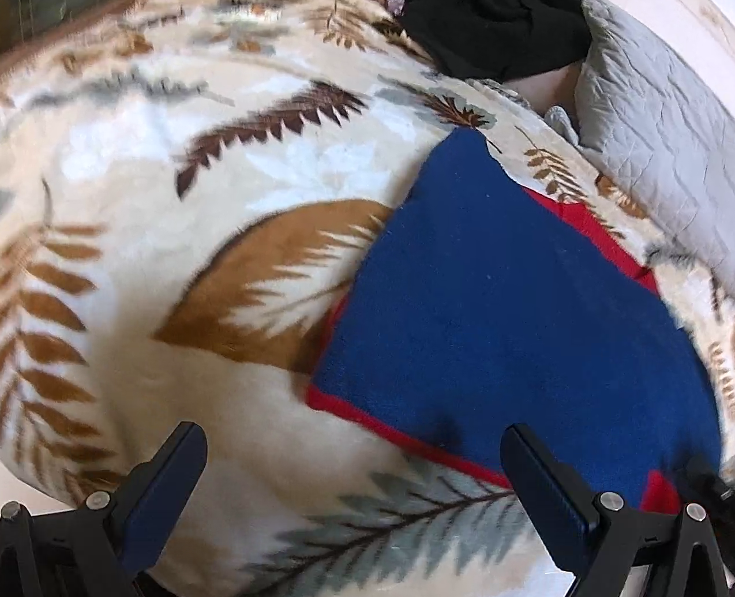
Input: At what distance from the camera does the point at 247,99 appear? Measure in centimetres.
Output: Close to 25.3 cm.
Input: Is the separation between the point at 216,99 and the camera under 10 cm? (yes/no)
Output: no
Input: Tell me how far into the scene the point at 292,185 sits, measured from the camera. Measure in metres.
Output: The camera is 0.207 m from the point at 292,185.
